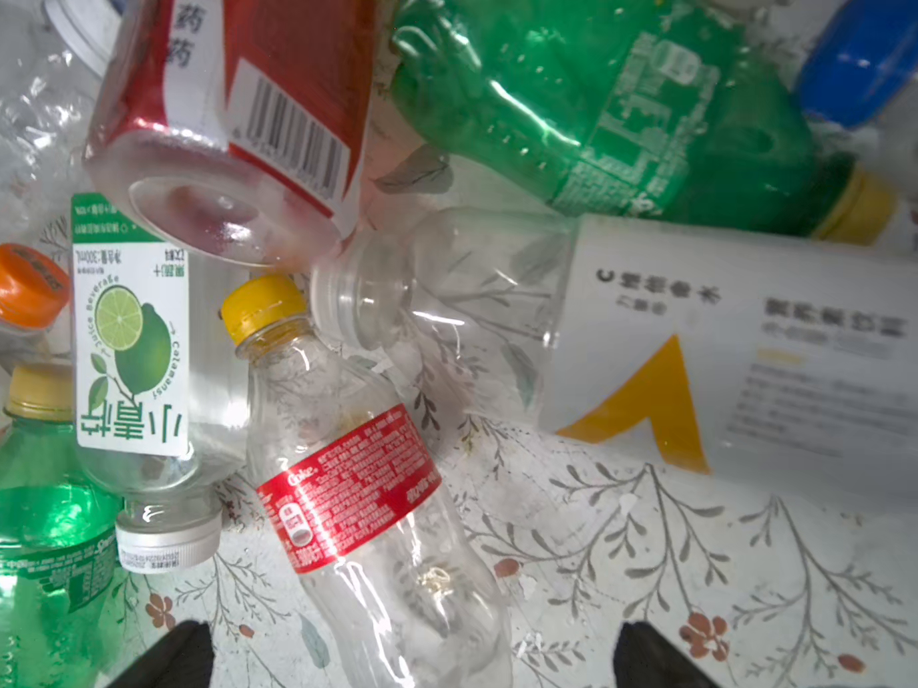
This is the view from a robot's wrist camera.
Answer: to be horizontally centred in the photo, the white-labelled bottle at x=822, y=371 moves left.
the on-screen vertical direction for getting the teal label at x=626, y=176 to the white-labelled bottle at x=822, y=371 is down
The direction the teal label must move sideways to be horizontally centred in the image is left.
